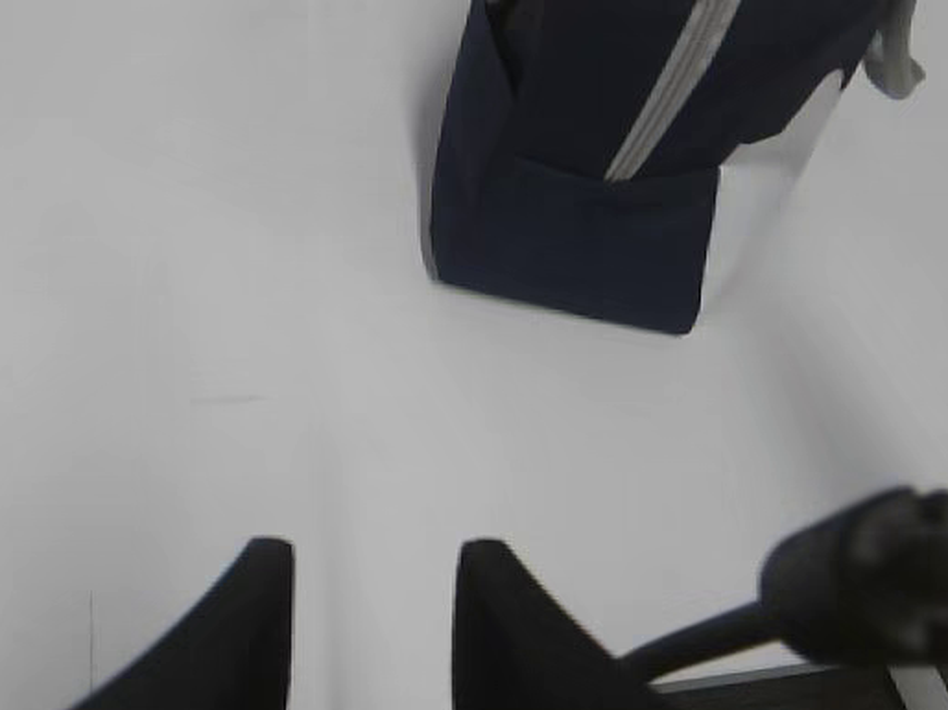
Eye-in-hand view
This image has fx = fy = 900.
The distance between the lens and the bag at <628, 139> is 40 centimeters.
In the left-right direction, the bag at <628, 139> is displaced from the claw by 11 centimeters right.
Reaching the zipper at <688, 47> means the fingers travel 12 centimeters right, 8 centimeters up and 29 centimeters forward.
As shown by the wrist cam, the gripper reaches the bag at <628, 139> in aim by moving up.
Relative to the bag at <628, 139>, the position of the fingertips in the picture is lower.
